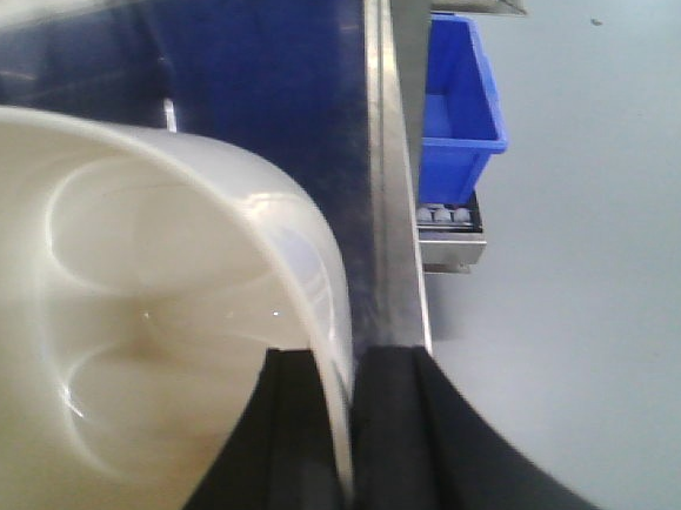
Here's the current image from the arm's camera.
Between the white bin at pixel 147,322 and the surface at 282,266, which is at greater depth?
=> white bin at pixel 147,322
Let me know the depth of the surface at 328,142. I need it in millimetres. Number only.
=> 397
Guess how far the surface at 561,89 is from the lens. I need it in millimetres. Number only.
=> 1622
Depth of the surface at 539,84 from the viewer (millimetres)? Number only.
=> 1637
